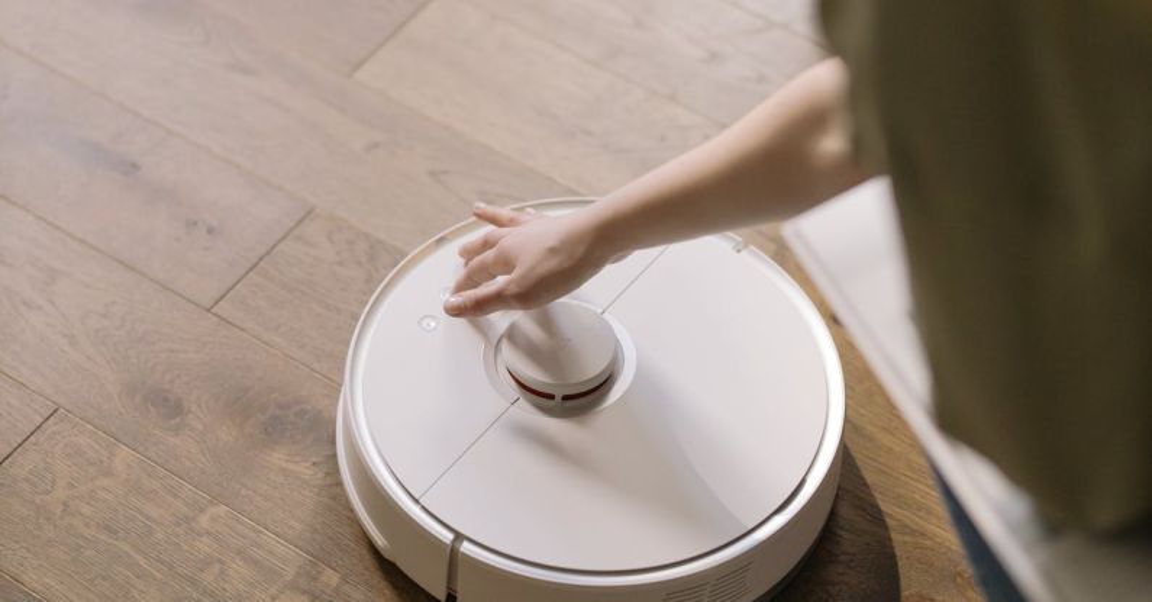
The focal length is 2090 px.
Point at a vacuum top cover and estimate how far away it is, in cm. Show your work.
Pixel: (597, 402)
Edges: (349, 406), (828, 398)
Apparent span = √((828 - 349)² + (406 - 398)²) = 479 px
True span ≈ 33.0 cm
Depth = focal length · true span / apparent span = 2090 · 33.0 / 479 = 144.0 cm
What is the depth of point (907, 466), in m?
1.549
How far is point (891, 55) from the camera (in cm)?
89.3
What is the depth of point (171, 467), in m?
1.512
